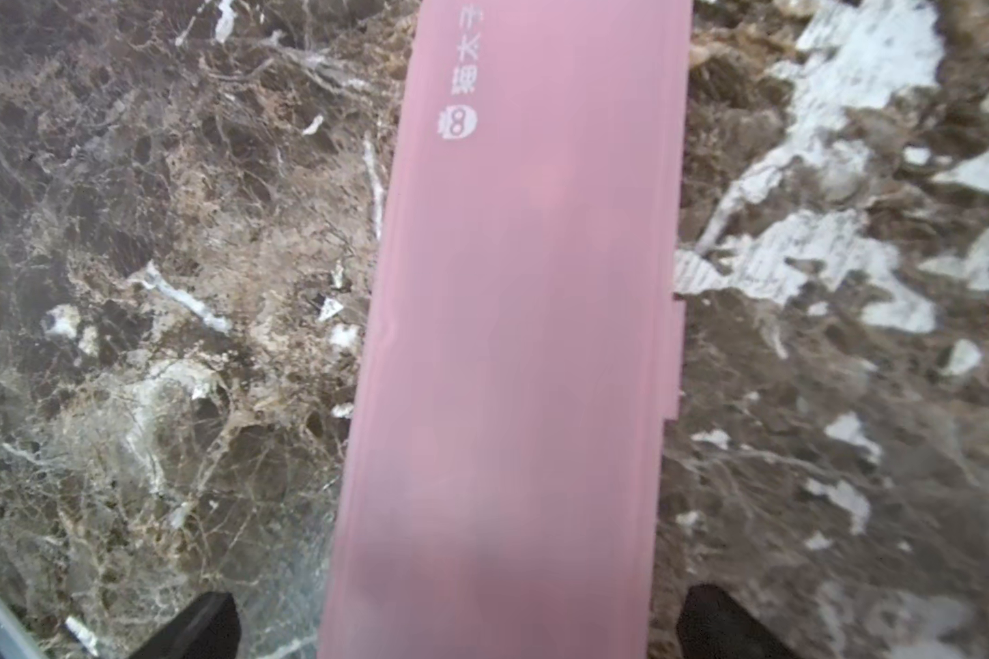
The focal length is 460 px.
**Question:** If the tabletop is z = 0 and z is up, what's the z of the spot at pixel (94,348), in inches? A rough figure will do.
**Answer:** 0

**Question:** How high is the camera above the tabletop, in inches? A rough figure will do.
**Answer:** 5

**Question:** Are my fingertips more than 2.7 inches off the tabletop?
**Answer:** No.

